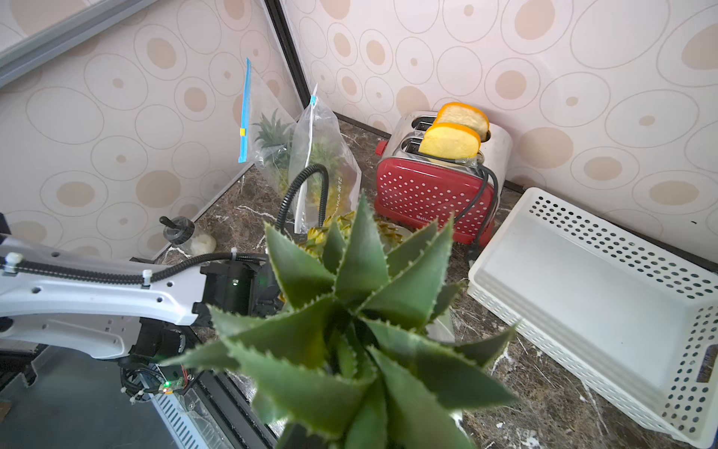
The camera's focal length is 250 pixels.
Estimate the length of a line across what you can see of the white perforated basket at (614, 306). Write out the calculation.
Physical size ≈ 26.2 cm
Opposite edges: (580, 378), (647, 241)
Apparent size = √((647 - 580)² + (378 - 241)²) = 153 px
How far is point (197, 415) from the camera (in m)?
0.496
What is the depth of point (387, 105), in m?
0.758
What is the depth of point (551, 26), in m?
0.416
